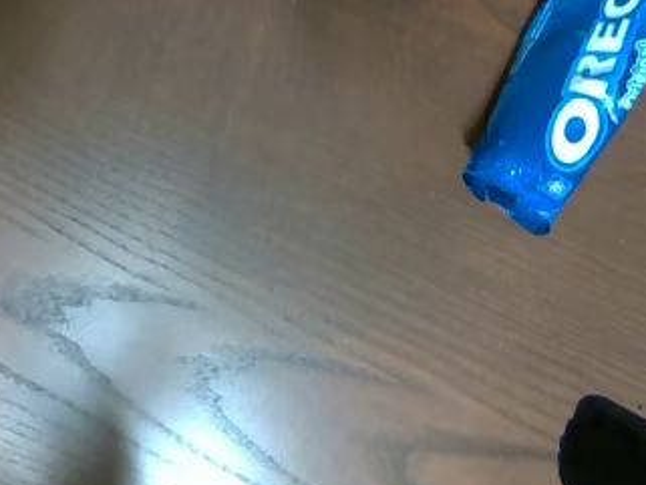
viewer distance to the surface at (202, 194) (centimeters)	32.8
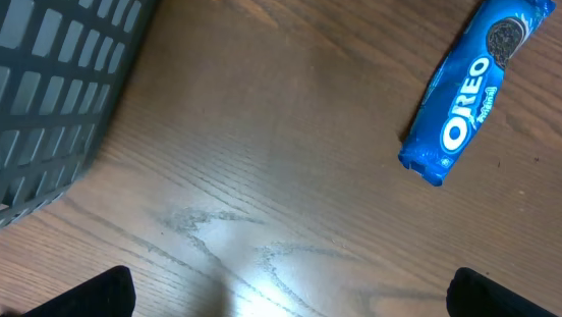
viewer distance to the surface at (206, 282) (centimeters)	34.8
